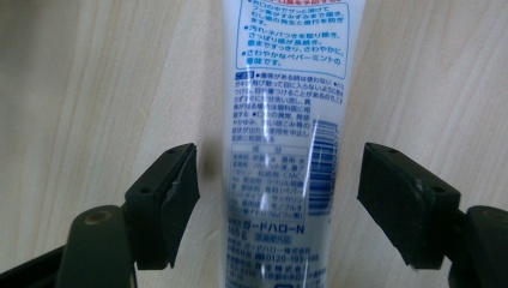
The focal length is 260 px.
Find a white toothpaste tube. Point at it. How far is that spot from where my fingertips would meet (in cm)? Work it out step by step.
Where the fingertips would meet: at (276, 161), depth: about 11.4 cm
White toothpaste tube: at (290, 37), depth: about 9.8 cm
Ahead = object depth - fingertip depth = 9.8 - 11.4 = -1.6 cm
Right of the fingertips: about 0.4 cm
Down from the fingertips: about -4.7 cm
Total distance = sqrt(ahead^2 + right^2 + down^2) = sqrt((-1.6)^2 + 0.4^2 + (-4.7)^2) = 5.0 cm
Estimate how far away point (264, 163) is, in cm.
8.8
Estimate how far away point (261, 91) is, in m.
0.091
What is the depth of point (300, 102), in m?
0.090
